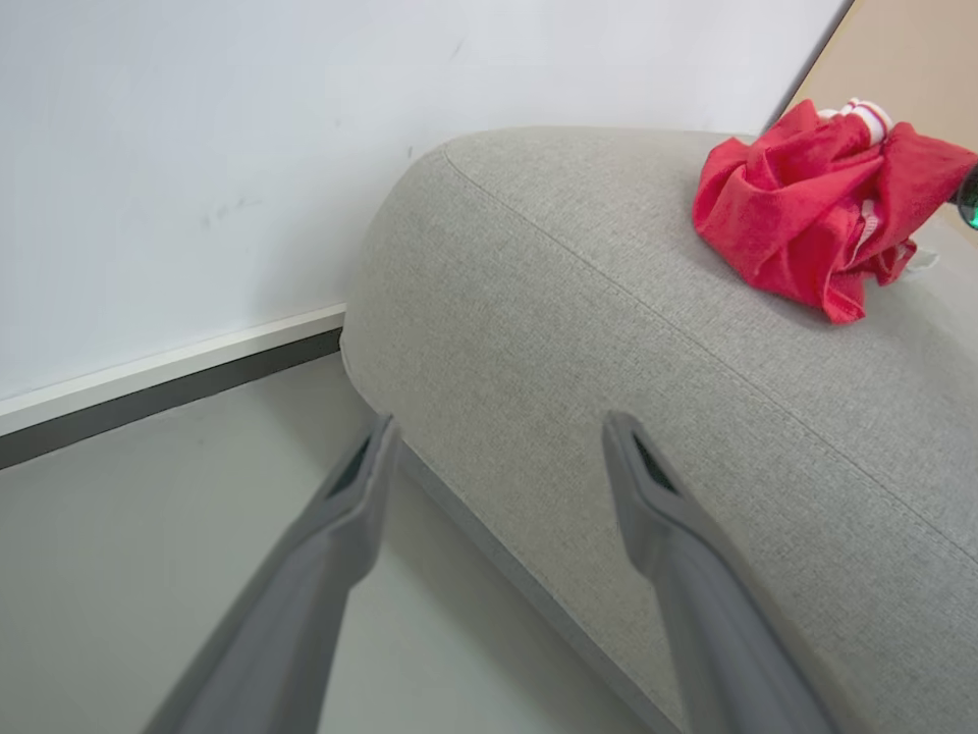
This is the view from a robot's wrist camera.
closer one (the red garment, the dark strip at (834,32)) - the red garment
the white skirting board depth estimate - 21.3 in
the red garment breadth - 5.4 in
